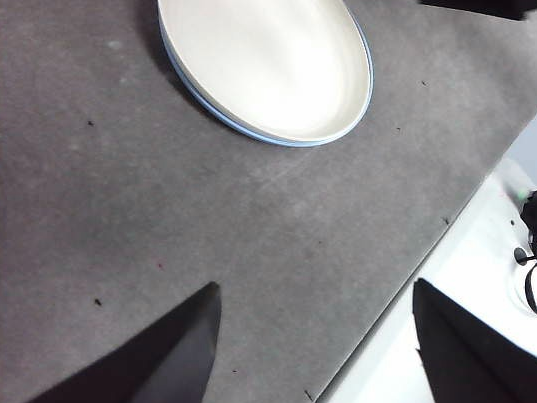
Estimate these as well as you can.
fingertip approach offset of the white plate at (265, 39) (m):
0.33
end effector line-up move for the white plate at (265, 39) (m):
0.05 to the left, 0.05 up
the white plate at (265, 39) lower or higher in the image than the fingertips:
higher
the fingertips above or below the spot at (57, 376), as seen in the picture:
above
